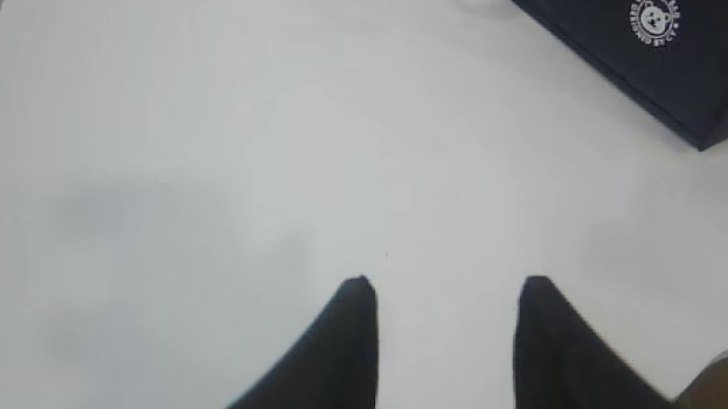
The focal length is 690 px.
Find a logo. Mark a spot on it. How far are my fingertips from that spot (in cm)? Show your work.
Where the fingertips would meet: pixel (446, 326), depth ≈ 12.0 cm
Logo: pixel (652, 11), depth ≈ 41.5 cm
Ahead = object depth − fingertip depth = 41.5 − 12.0 = 29.5 cm
Right of the fingertips ≈ 12.9 cm
Down from the fingertips ≈ -11.1 cm
Total distance = √(ahead² + right² + down²) = √(29.5² + 12.9² + (-11.1)²) = 34.1 cm
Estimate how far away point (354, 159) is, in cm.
43.9
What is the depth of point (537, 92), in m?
0.47
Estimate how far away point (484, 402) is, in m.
0.35
